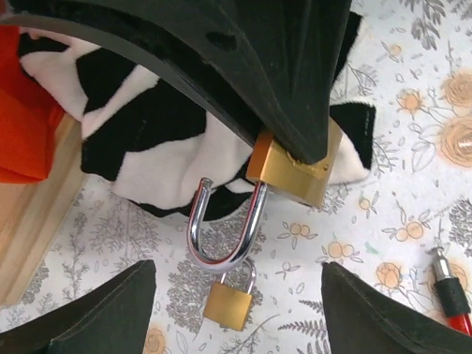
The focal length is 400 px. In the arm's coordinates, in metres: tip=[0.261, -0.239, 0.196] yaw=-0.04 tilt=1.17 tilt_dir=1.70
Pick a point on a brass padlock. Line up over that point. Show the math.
Brass padlock: at (227, 309)
Spot straight below the gripper: (328, 298)
Offset right in the image ≈ -0.081 m
Offset up in the image ≈ -0.008 m
Image right, in the arm's axes = (cos(yaw), sin(yaw)) = (cos(-0.04), sin(-0.04)) = (0.999, -0.040)
Image up, in the arm's axes = (-sin(yaw), cos(yaw)) = (0.040, 0.999)
Move = offset right × image right + offset up × image up = -0.081 × (0.999, -0.040) + (-0.008) × (0.040, 0.999) = (-0.081, -0.005) m
Target = tip + move = (0.261, -0.239) + (-0.081, -0.005) = (0.180, -0.244) m
Distance to move = √((-0.081)² + (-0.005)²) = 0.081 m
Lined up before the move (within 0.02 m)? 0.081 ≥ 0.02, so no
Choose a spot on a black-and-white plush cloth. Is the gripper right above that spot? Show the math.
Black-and-white plush cloth: at (158, 143)
Spot straight below the gripper: (328, 298)
Offset right in the image ≈ -0.101 m
Offset up in the image ≈ 0.107 m
Image right, in the arm's axes = (cos(yaw), sin(yaw)) = (cos(-0.04), sin(-0.04)) = (0.999, -0.040)
Image up, in the arm's axes = (-sin(yaw), cos(yaw)) = (0.040, 0.999)
Move = offset right × image right + offset up × image up = -0.101 × (0.999, -0.040) + 0.107 × (0.040, 0.999) = (-0.097, 0.111) m
Target = tip + move = (0.261, -0.239) + (-0.097, 0.111) = (0.164, -0.128) m
Distance to move = √((-0.097)² + 0.111²) = 0.147 m
Lined up (within 0.02 m)? 0.147 ≥ 0.02, so no
